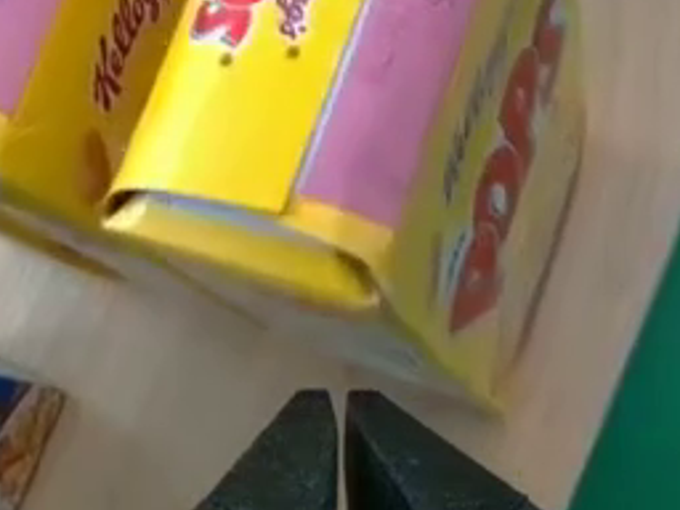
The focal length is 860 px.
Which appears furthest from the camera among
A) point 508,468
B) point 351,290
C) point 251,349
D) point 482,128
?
point 251,349

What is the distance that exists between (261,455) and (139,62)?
0.278 ft

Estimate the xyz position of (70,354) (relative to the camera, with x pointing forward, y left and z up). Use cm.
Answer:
(24.4, 7.9, -2.9)

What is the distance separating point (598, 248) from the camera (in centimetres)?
21.5

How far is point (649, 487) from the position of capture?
9.32 inches

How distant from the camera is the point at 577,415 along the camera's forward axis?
206 millimetres

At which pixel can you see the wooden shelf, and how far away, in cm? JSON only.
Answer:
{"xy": [652, 107], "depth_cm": 22.1}

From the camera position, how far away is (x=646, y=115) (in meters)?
0.22

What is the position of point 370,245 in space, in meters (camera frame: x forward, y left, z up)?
(0.098, -0.003, 0.001)

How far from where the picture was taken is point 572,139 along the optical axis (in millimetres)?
195

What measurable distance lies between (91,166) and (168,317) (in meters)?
0.10

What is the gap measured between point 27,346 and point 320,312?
15.9cm

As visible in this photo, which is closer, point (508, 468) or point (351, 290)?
point (351, 290)

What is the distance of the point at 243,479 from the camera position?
0.08 m

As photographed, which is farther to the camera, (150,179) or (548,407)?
(548,407)

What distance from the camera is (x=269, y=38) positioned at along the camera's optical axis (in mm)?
105

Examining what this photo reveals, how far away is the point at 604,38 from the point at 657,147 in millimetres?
32

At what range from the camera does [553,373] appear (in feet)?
0.69
